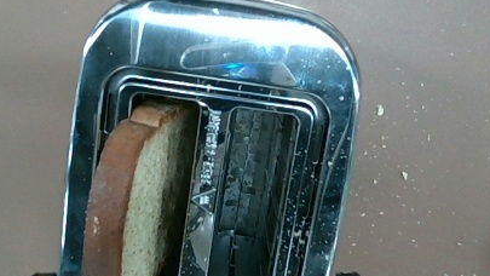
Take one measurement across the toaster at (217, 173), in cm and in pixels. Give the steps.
Actual size ≈ 14.8 cm
Opposite edges: (69, 159), (346, 187)
Size in pixels = √((346 - 69)² + (187 - 159)²) = 278 px
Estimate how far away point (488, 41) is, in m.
0.41
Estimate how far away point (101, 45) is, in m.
0.24
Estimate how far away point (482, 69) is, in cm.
41.7
